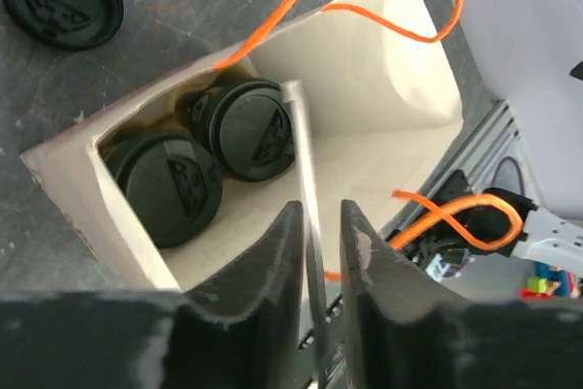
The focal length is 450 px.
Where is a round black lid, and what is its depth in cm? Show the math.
Pixel: (250, 123)
Opposite edges: (244, 82), (256, 181)
Size in pixels = sqrt((256 - 244)^2 + (181 - 82)^2) = 100 px
True size ≈ 8.2 cm
Depth = focal length * true size / size in pixels = 450 * 8.2 / 100 = 36.9 cm
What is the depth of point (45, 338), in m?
0.031
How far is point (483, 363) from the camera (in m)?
0.030
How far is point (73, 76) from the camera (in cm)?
39.7
